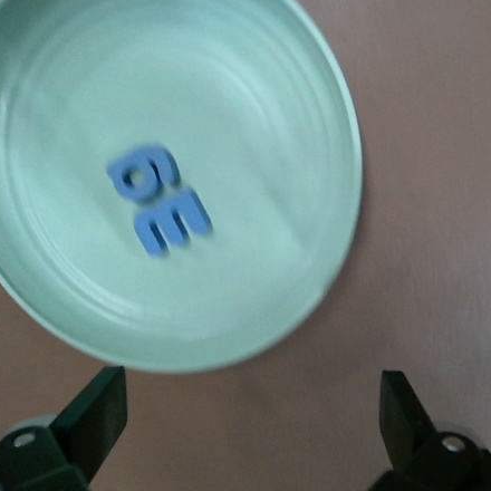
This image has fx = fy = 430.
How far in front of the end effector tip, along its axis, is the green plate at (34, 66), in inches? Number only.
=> 2.4
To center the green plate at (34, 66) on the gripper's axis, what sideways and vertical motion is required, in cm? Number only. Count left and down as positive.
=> (11.2, -13.7)
